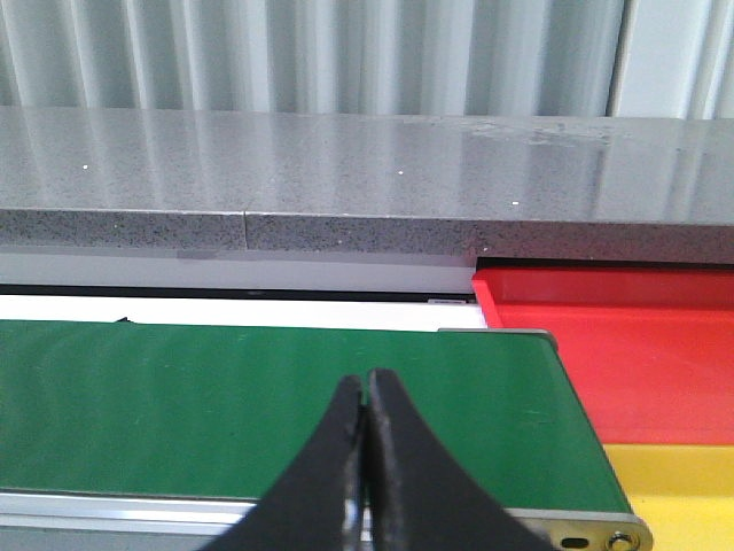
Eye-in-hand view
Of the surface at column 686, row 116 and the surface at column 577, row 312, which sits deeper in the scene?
the surface at column 686, row 116
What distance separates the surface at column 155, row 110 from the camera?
100.7 centimeters
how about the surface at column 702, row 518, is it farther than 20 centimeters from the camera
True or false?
true
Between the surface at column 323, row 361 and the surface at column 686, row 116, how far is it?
90.7 centimeters
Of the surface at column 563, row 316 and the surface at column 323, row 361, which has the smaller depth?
the surface at column 323, row 361
